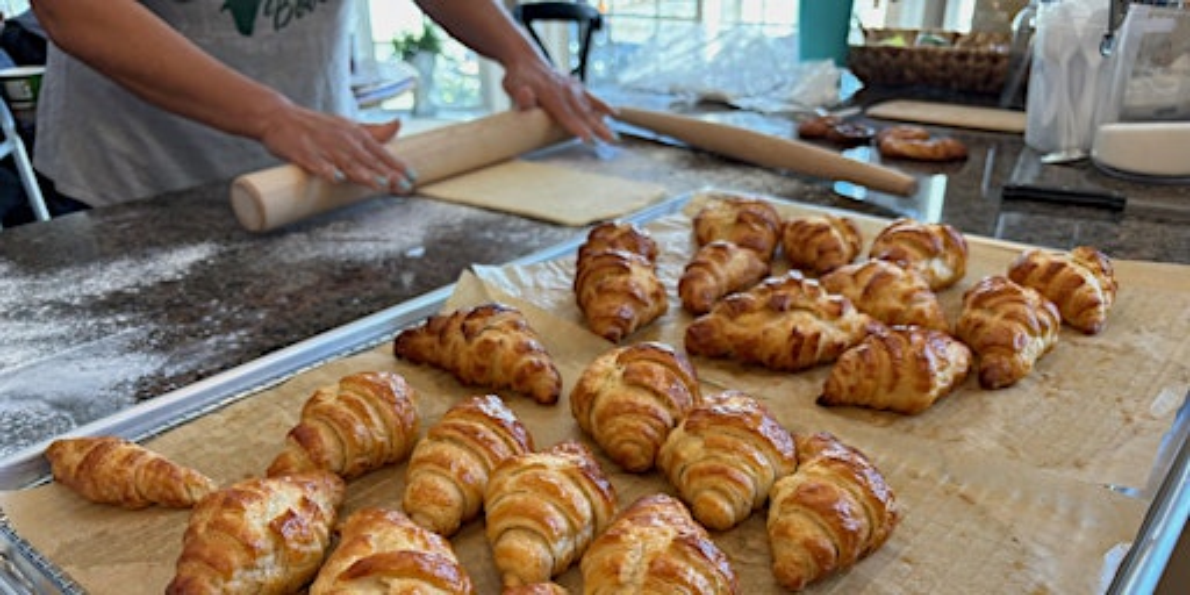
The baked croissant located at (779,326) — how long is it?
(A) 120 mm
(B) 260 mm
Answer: (A) 120 mm
